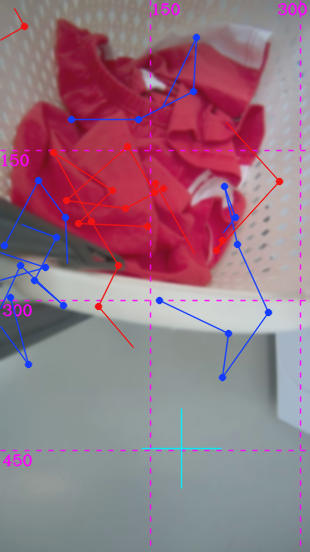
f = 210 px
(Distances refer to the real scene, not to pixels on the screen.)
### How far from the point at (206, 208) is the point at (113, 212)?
3.2 in

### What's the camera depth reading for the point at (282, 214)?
6.0 in

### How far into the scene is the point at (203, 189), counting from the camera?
7.4 in

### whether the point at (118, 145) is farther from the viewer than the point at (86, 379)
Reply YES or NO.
NO

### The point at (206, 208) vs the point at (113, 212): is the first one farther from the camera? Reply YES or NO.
YES

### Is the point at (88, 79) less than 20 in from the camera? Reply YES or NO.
YES

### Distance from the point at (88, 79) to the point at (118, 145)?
3.4 in

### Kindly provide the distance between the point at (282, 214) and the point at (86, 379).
8.7 in

